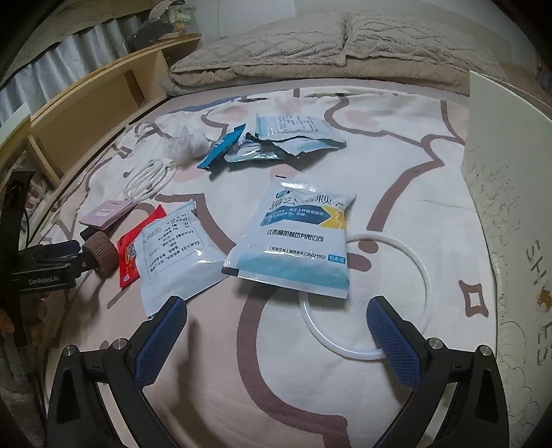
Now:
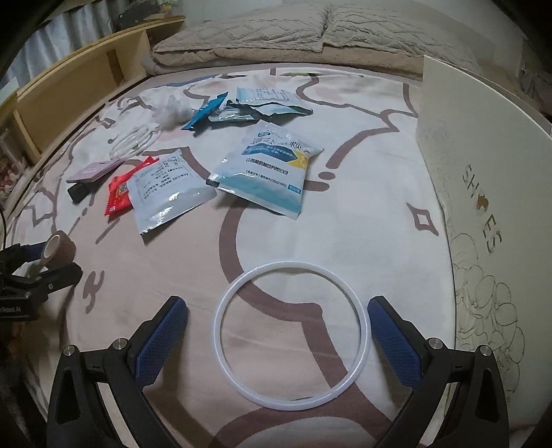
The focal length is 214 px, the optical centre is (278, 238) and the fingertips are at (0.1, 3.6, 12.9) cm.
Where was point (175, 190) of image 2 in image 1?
[184, 266]
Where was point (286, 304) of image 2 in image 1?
[310, 414]
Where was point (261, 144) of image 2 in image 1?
[282, 208]
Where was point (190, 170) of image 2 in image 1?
[202, 236]
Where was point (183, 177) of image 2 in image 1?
[193, 247]
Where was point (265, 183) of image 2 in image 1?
[298, 260]
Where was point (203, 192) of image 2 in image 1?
[218, 269]
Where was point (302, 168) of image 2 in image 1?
[340, 227]
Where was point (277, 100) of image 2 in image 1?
[304, 132]
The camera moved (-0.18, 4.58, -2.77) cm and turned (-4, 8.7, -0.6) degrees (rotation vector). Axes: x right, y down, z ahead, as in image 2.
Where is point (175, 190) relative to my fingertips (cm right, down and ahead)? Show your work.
Same point in image 1: (184, 266)
Lens distortion: too large to triangulate
Estimated depth ≈ 15.1 cm
Right of the camera ≈ -8.0 cm
Down from the camera ≈ -3.7 cm
Offset = (right, down, depth) - fingertips = (-8.0, -3.7, 15.1) - (0.1, 3.6, 12.9) = (-8.1, -7.3, 2.2) cm
Would the fingertips close on that exact spot? no
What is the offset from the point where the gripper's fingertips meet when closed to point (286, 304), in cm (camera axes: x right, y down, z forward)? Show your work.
Same point in image 1: (310, 414)
Lens distortion: too large to triangulate
Estimated depth ≈ 10.9 cm
Right of the camera ≈ 0.5 cm
Down from the camera ≈ 3.5 cm
Offset = (right, down, depth) - fingertips = (0.5, 3.5, 10.9) - (0.1, 3.6, 12.9) = (0.4, -0.1, -2.0) cm
Would the fingertips close on that exact spot? yes
